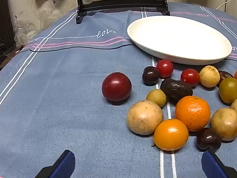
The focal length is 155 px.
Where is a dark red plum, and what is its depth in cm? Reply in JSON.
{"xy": [116, 86], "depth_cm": 20.4}
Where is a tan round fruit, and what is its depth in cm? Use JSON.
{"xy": [144, 117], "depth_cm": 17.5}
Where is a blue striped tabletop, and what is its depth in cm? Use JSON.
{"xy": [50, 110], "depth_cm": 21.2}
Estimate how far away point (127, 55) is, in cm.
31.0
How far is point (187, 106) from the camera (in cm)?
17.3
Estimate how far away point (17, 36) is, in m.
0.948
